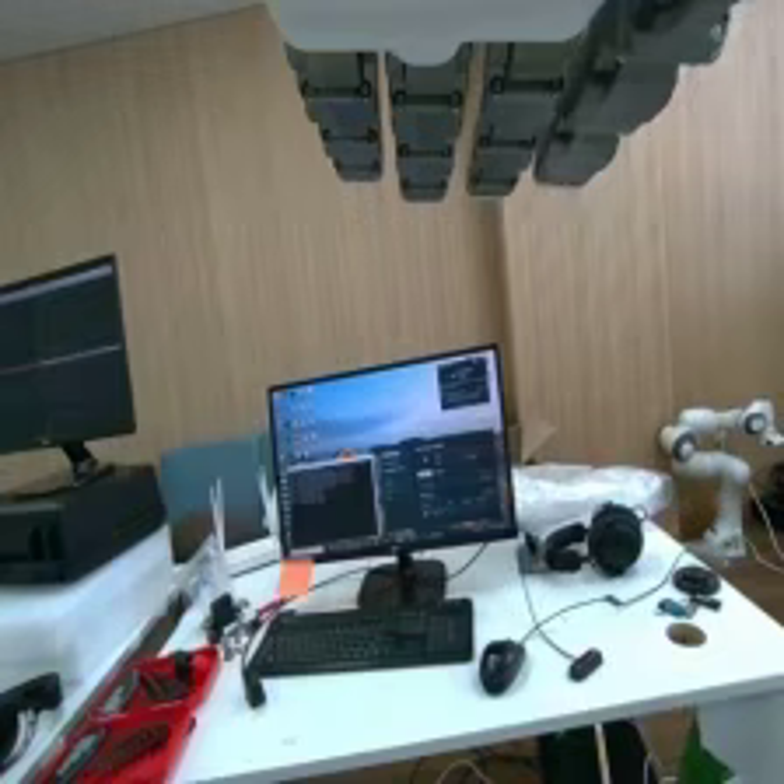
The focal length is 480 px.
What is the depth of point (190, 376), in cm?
280.0
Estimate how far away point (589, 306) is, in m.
2.500
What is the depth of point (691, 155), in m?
2.588
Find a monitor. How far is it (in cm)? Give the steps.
Pixel: (404, 460)
Opposite edges: (276, 491), (510, 469)
Apparent size = √((510 - 276)² + (491 - 469)²) = 235 px
Actual size ≈ 53.6 cm
Depth = focal length · actual size / apparent size = 480 · 53.6 / 235 = 109.5 cm
